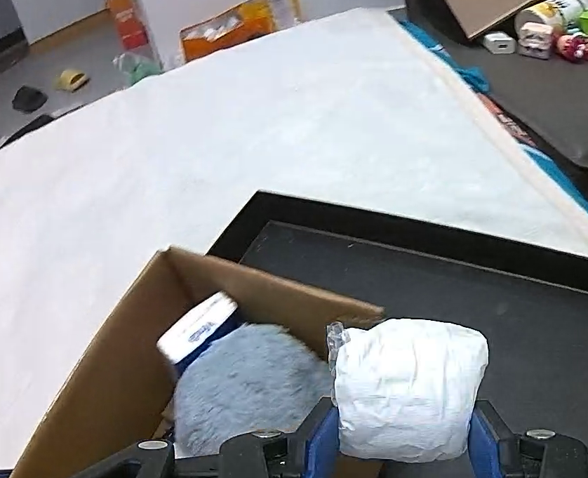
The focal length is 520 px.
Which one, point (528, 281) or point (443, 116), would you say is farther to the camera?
point (443, 116)

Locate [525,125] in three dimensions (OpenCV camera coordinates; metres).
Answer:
(0.243, -0.127, 0.513)

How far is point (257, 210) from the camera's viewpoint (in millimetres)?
440

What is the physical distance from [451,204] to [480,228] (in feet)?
0.123

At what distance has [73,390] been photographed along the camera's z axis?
26.2 centimetres

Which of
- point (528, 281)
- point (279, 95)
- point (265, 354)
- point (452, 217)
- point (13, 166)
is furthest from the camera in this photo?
point (13, 166)

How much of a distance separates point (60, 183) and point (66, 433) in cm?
42.1

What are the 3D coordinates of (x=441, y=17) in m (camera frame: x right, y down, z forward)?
(0.193, -0.315, 0.668)

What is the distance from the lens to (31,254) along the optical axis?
1.713ft

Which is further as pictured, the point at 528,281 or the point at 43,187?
the point at 43,187

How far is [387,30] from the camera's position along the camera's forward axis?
2.190 feet

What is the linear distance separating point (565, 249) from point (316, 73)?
391 millimetres

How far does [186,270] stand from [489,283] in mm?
207

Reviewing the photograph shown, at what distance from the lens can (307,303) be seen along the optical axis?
0.888 ft

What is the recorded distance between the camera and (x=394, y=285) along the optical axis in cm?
37.4

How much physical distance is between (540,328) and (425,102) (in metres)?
0.296

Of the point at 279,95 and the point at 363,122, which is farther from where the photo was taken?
the point at 279,95

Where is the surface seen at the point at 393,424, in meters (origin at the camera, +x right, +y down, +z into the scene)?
(0.023, 0.045, 0.121)

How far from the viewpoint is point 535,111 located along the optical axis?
53.5 centimetres

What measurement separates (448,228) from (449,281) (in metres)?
0.038

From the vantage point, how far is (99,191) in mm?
566

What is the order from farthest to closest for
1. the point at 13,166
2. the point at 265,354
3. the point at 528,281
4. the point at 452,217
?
the point at 13,166
the point at 452,217
the point at 528,281
the point at 265,354

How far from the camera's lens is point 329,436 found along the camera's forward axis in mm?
113
